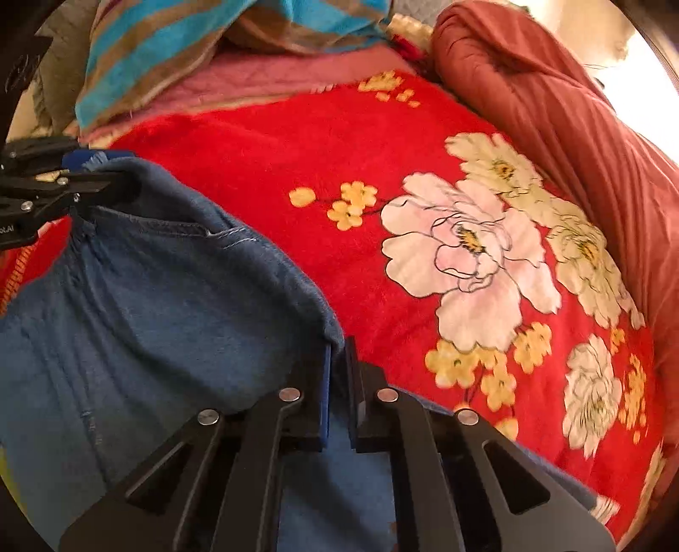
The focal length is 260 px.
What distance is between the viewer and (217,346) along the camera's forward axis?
11.2cm

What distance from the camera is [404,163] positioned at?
0.21 m

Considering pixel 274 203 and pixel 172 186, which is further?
pixel 274 203

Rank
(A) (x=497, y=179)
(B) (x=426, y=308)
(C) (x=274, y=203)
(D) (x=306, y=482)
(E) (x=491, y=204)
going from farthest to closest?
(A) (x=497, y=179) > (E) (x=491, y=204) > (C) (x=274, y=203) > (B) (x=426, y=308) > (D) (x=306, y=482)

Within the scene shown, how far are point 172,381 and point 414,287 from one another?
0.14m

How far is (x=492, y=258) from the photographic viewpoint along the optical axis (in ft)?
0.54

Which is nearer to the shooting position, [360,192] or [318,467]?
[318,467]

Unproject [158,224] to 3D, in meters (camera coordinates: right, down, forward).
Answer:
(-0.096, -0.030, 0.115)

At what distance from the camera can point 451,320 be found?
0.14 metres

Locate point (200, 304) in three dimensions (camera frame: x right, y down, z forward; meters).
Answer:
(-0.068, 0.012, 0.118)

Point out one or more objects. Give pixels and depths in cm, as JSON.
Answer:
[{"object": "red floral blanket", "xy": [297, 140], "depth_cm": 21.2}]

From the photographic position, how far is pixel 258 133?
21.2cm

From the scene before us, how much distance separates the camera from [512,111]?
0.922 ft

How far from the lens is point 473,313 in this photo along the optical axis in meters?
0.14

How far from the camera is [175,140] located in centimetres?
19.3

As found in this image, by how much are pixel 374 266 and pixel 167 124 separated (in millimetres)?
266

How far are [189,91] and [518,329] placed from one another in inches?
19.22

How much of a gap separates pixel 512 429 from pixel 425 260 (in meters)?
0.12
